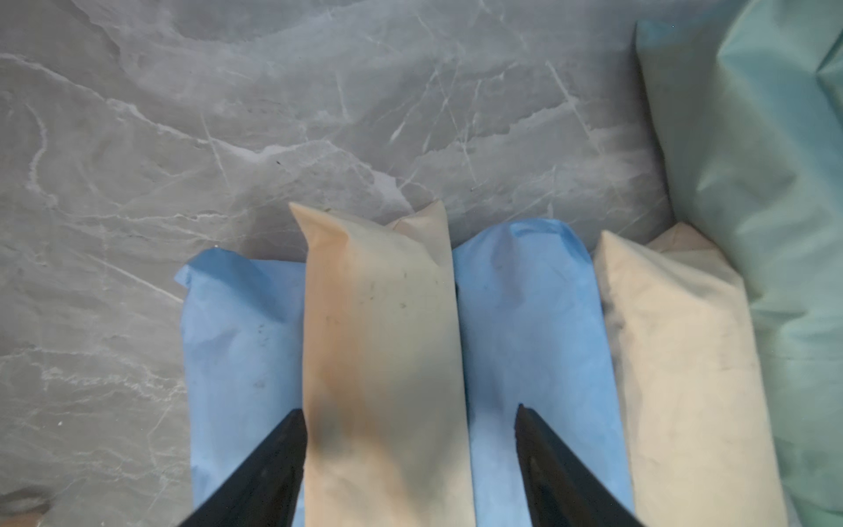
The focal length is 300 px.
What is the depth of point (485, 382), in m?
0.108
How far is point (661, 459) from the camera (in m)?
0.104
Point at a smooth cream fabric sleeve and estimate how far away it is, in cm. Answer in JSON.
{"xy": [387, 465], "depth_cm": 9.3}
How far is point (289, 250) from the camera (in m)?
0.150
